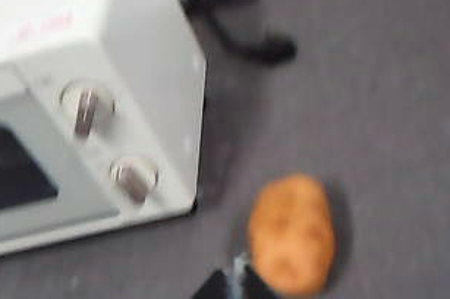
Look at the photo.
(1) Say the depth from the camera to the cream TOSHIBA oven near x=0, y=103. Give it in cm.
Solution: 45.8 centimetres
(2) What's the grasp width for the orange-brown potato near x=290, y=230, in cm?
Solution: 5.9 centimetres
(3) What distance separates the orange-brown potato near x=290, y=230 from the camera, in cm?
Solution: 45.3 centimetres
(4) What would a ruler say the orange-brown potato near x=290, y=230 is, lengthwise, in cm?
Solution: 8.8 centimetres
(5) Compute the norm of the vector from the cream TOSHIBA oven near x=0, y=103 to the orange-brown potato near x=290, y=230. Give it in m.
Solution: 0.219 metres
